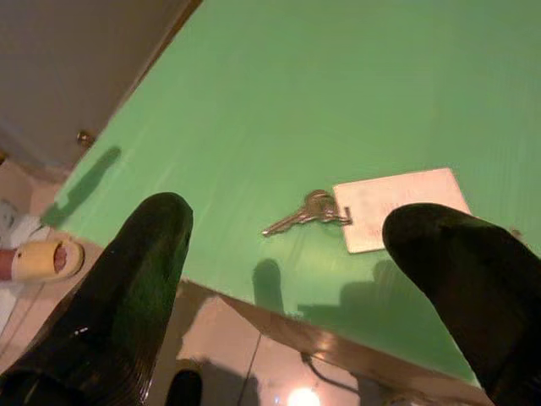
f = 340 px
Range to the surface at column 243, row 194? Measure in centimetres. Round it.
About 22 cm
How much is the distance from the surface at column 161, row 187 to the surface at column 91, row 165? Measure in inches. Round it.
About 3 in
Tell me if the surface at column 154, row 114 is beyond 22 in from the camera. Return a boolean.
False
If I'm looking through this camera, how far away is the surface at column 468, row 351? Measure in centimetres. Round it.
About 8 cm
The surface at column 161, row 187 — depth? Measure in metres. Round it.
About 0.24 m
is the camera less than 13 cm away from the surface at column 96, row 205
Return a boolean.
False
